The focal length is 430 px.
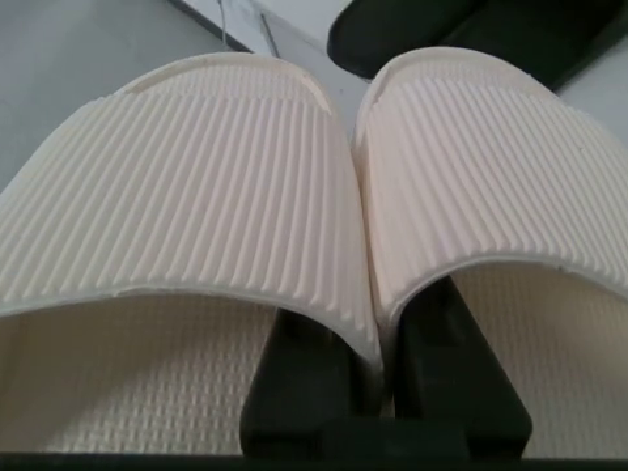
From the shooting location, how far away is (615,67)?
277 millimetres

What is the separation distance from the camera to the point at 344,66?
12.73 inches

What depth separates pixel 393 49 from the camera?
1.010 feet

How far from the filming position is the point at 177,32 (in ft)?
5.30

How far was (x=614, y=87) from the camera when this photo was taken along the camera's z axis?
0.893 feet

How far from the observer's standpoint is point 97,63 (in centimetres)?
160.4

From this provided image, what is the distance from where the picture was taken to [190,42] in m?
1.58

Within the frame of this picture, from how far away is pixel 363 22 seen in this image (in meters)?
0.32

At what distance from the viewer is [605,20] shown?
0.914 ft
